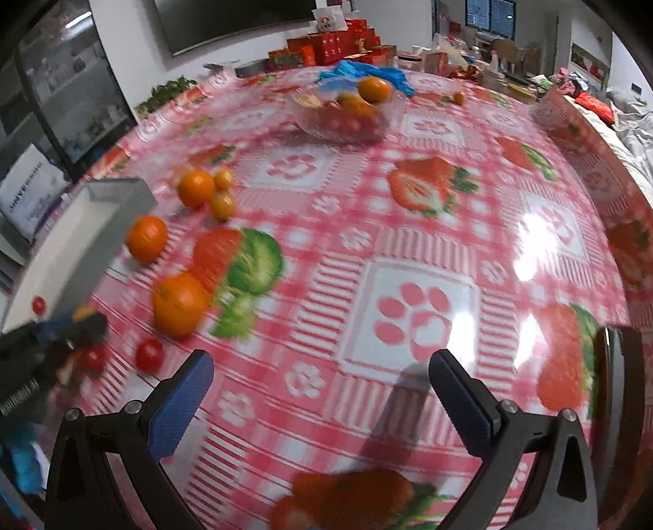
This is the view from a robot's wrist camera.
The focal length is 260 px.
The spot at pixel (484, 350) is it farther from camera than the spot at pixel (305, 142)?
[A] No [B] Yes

[A] No

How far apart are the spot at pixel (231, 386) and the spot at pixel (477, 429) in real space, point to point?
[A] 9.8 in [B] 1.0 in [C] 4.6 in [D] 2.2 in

[C] 4.6 in

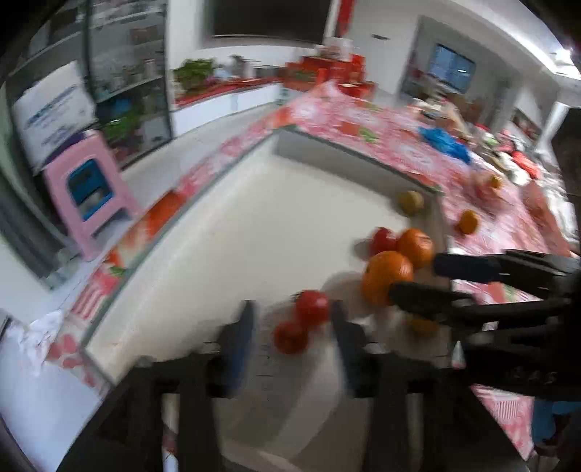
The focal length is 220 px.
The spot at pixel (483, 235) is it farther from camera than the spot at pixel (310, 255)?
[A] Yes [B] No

[A] Yes

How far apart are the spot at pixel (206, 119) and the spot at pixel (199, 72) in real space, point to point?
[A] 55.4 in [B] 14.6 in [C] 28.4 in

[B] 14.6 in

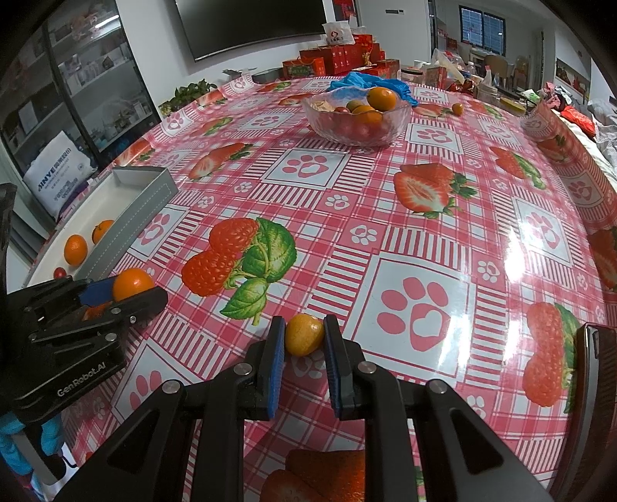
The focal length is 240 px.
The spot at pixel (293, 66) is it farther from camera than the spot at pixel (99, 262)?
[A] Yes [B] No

[A] Yes

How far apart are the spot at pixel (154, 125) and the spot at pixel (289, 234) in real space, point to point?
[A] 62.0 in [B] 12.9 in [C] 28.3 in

[A] 62.0 in

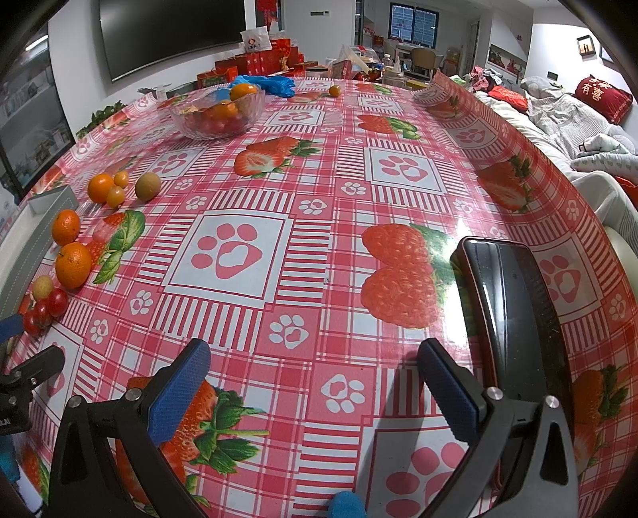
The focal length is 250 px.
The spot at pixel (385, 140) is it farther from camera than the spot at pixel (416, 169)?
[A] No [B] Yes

[B] Yes

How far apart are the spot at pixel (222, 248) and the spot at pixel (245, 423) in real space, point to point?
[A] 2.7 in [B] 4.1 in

[B] 4.1 in

